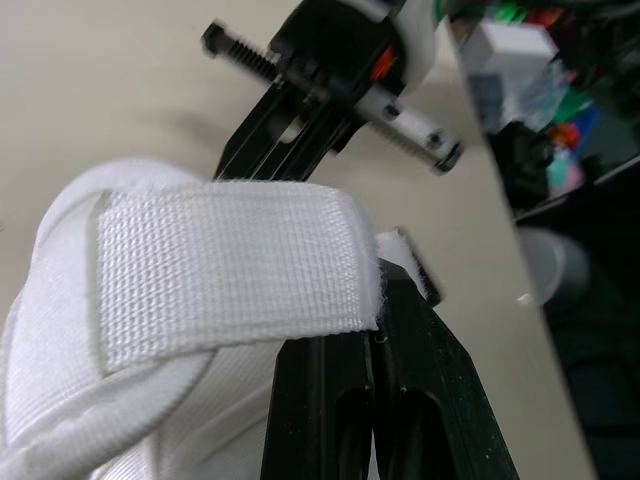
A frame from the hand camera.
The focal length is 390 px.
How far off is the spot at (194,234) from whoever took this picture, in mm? 58
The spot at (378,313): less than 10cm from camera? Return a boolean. True
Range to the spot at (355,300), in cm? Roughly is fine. 6
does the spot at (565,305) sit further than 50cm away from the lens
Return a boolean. False
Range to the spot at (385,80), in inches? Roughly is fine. 6
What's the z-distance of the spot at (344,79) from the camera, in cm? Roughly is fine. 13
